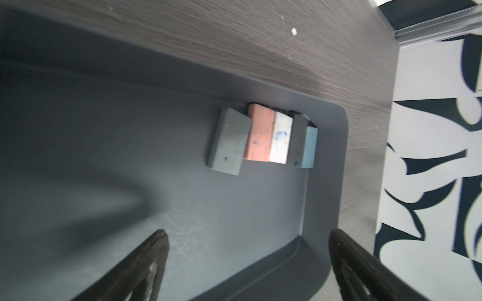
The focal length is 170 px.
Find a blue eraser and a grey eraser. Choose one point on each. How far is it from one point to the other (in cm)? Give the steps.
Blue eraser: at (307, 163), depth: about 19.2 cm
Grey eraser: at (225, 160), depth: about 12.5 cm
Offset in the image plane: about 8.6 cm
Depth offset = 19.2 - 12.5 = 6.7 cm
Straight-line distance = sqrt(offset in the image plane^2 + depth offset^2) = sqrt(8.6^2 + 6.7^2) = 10.9 cm
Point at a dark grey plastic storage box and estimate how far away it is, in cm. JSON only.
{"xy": [111, 109], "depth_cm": 9.0}
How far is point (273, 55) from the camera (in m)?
0.160
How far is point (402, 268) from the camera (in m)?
0.467
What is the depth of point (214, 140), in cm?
12.7
